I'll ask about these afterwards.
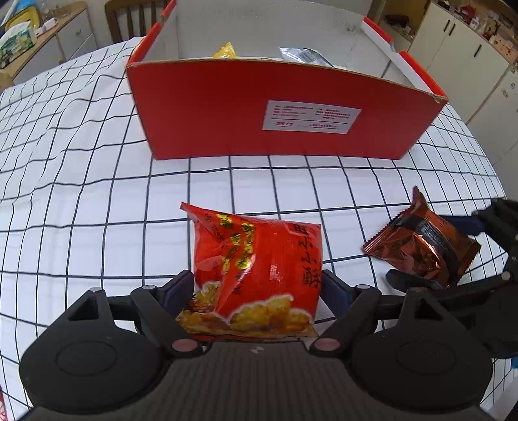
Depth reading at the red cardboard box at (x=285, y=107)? 17.0 cm.
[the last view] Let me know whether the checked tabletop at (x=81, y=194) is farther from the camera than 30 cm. No.
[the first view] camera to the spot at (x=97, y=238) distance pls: 17.7 cm.
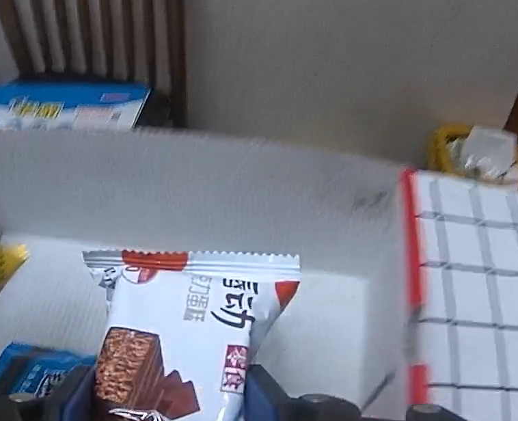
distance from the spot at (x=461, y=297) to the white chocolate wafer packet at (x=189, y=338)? 26.6 cm.
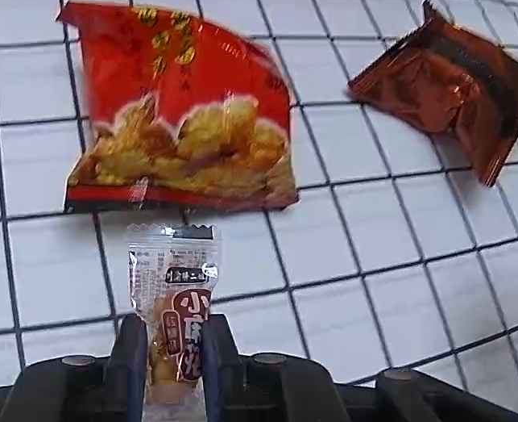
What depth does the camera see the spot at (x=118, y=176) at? 21.8 cm.
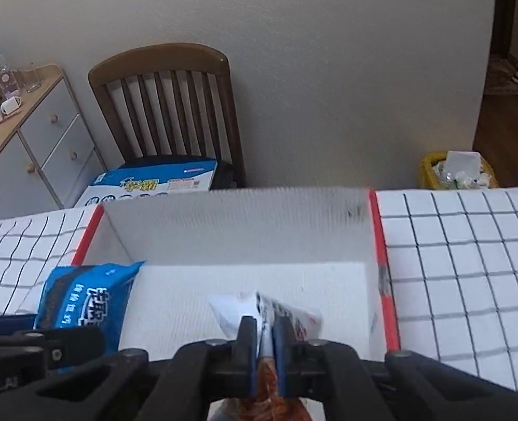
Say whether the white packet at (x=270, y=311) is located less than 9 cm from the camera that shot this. No.
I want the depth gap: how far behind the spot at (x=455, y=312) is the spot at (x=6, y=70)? 55.9 cm.
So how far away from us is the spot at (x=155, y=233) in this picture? 40.7 cm.
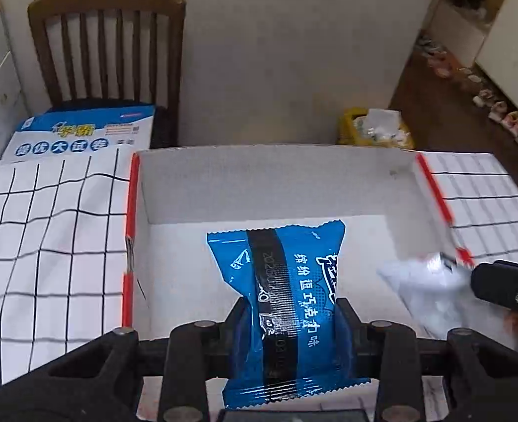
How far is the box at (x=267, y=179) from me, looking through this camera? 35.4 cm.
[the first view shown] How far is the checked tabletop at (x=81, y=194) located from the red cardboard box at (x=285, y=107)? 20.4 cm.
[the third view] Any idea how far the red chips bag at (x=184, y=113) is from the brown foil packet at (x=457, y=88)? 15.4 cm.
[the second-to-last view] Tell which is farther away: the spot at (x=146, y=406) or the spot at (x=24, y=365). The spot at (x=24, y=365).
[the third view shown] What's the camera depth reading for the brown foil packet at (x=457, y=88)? 29.4 cm.
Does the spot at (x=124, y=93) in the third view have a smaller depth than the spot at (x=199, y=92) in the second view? Yes.
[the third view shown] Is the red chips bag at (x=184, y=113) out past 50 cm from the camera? No.
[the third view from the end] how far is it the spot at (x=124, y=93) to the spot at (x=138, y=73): 1.0 cm.
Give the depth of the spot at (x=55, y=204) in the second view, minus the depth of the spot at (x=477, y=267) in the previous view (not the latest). -5.9 cm.
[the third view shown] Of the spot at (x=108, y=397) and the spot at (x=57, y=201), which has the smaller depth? The spot at (x=108, y=397).
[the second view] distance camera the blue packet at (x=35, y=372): 25.7 cm.
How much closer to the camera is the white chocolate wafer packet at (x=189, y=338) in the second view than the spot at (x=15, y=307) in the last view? 16.7 cm.
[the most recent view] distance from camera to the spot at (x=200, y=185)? 34.8 cm.
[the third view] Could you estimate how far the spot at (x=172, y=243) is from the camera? 16.2 cm.
